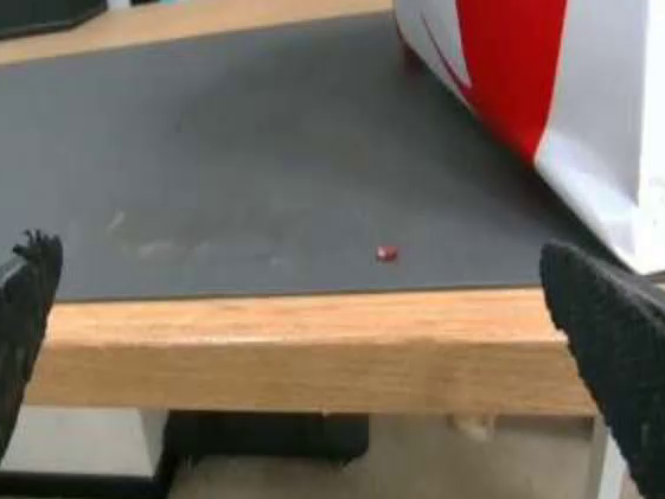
Based on this photo, what's the distance between the spot at pixel (507, 213) and the spot at pixel (506, 340) in cm? Answer in JSON.
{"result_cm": 6.3}
Based on this photo, what's the distance between the spot at pixel (266, 223) and the spot at pixel (42, 59) in cm? Answer in JSON.
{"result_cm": 44.6}
Based on this photo, what's the distance between the spot at pixel (260, 215) and the spot at pixel (81, 492) in cm? Answer in JSON.
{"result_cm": 113.2}
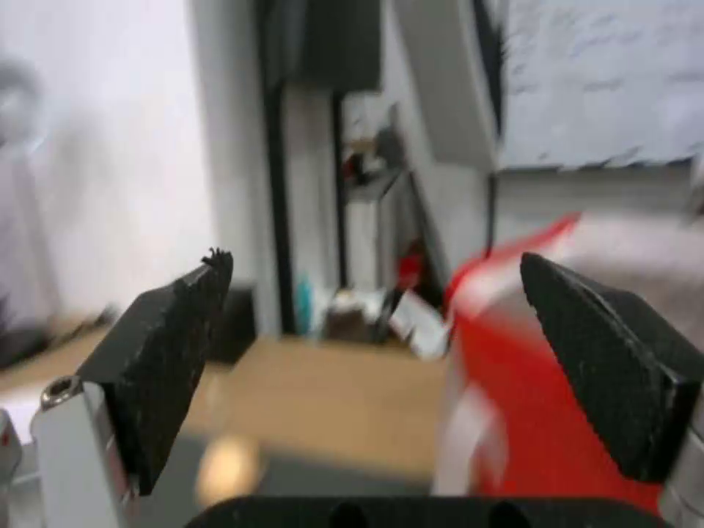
Based on this photo, what's the distance between the spot at pixel (558, 203) and the spot at pixel (132, 372) in cm? Answer in JSON.
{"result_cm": 305.2}
Based on this photo, what's the distance between the spot at pixel (364, 468) and the spot at pixel (464, 437) in cm? Answer in JSON.
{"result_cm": 33.0}
Based on this photo, what's the distance between the spot at pixel (661, 188) and the spot at pixel (422, 26) in cm? Answer in JSON.
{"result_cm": 208.5}
